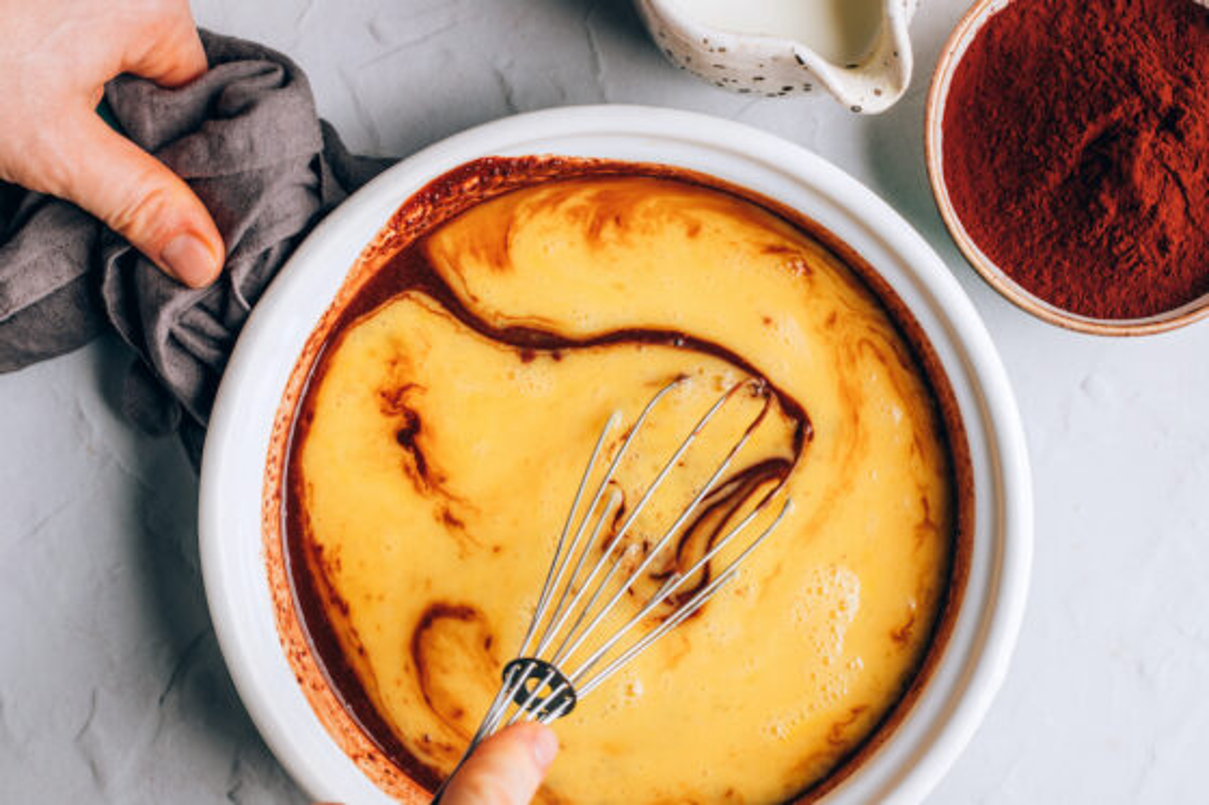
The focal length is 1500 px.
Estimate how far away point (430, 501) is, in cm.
45.9
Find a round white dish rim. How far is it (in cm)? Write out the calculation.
Pixel: (633, 145)
Edges: (212, 424), (1022, 430)
Span in the image = √((1022 − 212)² + (430 − 424)²) = 810 px
Real span ≈ 23.9 cm
Depth = focal length × real span ÷ span in the image = 1500 × 23.9 ÷ 810 = 44.3 cm
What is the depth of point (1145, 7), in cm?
45.4
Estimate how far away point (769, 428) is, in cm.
45.5
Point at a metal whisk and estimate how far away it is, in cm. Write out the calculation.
Pixel: (586, 590)
Edges: (435, 801), (758, 383)
Span in the image = √((758 − 435)² + (801 − 383)²) = 528 px
Real span ≈ 15.9 cm
Depth = focal length × real span ÷ span in the image = 1500 × 15.9 ÷ 528 = 45.2 cm
